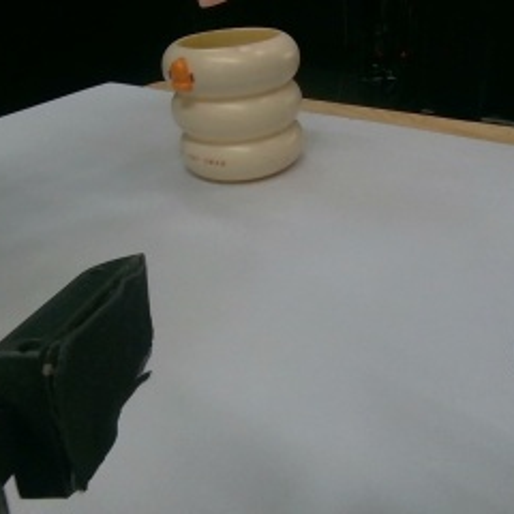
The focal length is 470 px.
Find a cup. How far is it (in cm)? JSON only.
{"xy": [230, 67], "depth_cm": 31.3}
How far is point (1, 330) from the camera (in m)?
0.242
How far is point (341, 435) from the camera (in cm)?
17.9
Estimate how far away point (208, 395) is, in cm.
19.9
